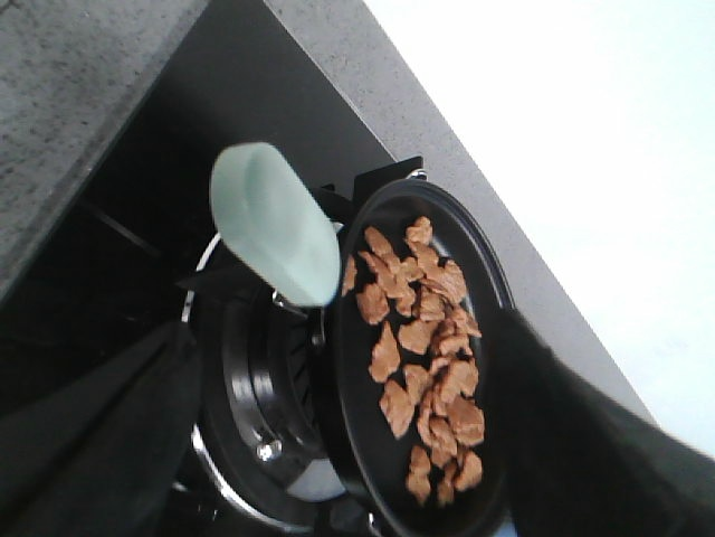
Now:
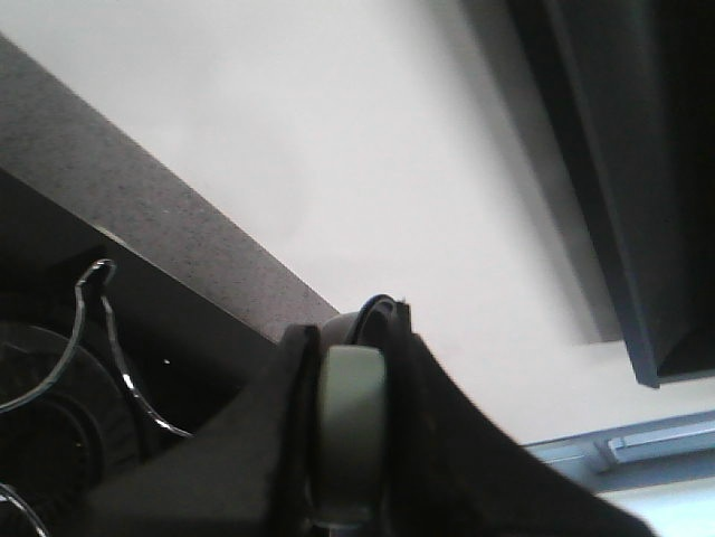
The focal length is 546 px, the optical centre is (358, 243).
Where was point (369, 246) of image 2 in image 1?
[625, 218]
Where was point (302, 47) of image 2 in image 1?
out of view
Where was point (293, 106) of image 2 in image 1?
[597, 52]
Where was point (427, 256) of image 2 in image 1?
[690, 239]
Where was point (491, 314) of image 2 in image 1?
out of view
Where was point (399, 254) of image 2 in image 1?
[657, 232]
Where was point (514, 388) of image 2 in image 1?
out of view
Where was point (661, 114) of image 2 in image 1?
out of view
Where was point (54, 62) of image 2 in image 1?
out of view
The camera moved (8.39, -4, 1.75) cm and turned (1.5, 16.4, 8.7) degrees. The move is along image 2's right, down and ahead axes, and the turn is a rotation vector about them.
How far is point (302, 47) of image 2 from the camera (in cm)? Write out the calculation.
Match in image 1: out of view, so can't triangulate
Depth by eye ≈ 38.9 cm
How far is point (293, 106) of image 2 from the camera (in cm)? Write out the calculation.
Match in image 1: (597, 52)
Lens distortion: small
With the camera's turn undone = (597, 52) rotated by (-1.5, -16.4, -8.7) degrees = (399, 61)
Disparity in x = 399 - 293 = 106 px
Pixels from centre = 399 - 358 = 41 px
Depth = (focal length * move right - pixels from centre * move ahead) / disparity = (546 * 8.39 - 41 * 1.75) / 106 = (4580.94 - 71.75) / 106 = 4509.19 / 106 = 42.5 cm
